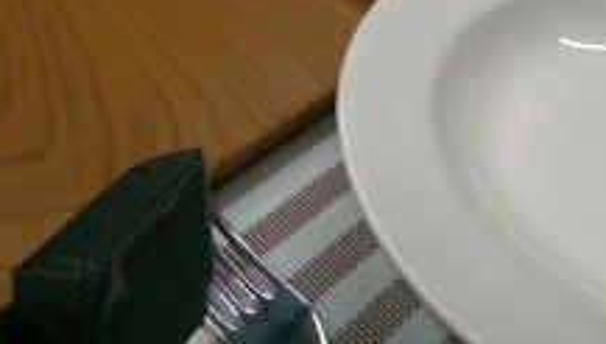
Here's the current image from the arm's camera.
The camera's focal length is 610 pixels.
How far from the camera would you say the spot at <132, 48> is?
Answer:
24.9 cm
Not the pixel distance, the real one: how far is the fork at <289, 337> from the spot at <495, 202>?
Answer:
7.4 cm
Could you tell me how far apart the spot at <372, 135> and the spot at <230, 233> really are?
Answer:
5.5 cm
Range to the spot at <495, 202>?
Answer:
18.3 cm
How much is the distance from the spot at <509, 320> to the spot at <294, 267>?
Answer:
7.0 cm
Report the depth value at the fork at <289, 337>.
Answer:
17.1 cm
